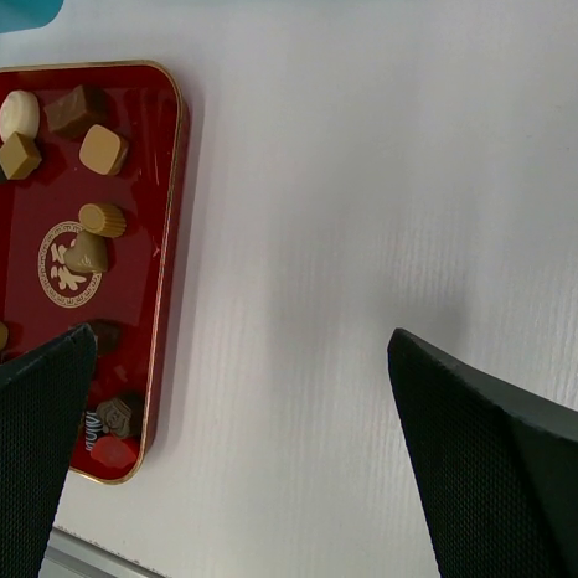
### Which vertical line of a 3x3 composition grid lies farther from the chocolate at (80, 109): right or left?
right

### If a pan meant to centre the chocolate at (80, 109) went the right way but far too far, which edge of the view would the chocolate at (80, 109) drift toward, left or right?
right

